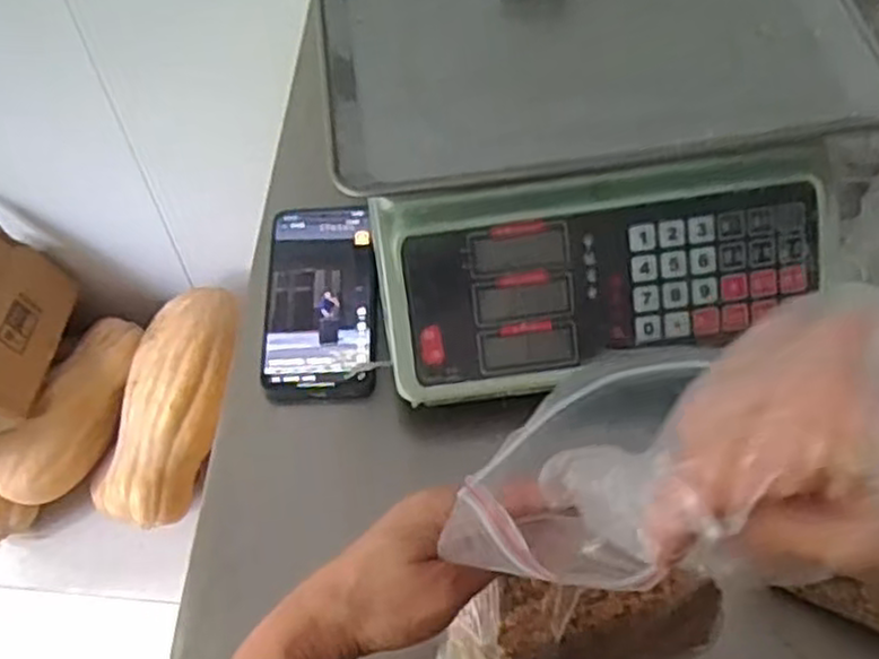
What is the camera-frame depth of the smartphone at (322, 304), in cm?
59.4
